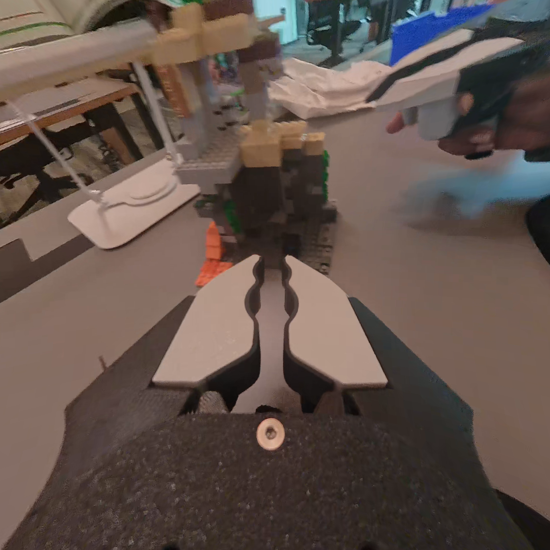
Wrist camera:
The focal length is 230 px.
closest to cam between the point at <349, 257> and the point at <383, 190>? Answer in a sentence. The closer one is the point at <349, 257>.
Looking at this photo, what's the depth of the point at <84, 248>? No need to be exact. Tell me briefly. Close to 0.31 m.
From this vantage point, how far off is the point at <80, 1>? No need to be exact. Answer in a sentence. I'd estimate 0.21 m.
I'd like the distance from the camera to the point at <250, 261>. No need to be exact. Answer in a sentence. Its depth is about 0.12 m.
